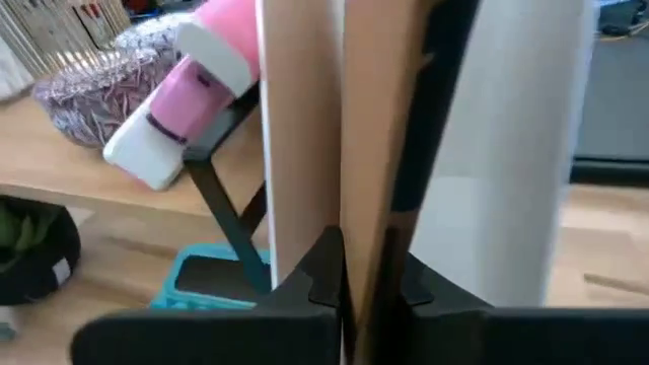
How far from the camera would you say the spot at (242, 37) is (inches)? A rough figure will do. 4 inches
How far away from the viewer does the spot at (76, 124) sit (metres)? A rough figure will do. 0.16 metres
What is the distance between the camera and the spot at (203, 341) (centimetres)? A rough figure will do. 3 centimetres
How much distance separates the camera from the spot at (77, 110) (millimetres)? 157 millimetres
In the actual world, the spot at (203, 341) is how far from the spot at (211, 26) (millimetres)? 99 millimetres
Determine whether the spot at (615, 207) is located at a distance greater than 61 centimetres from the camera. no
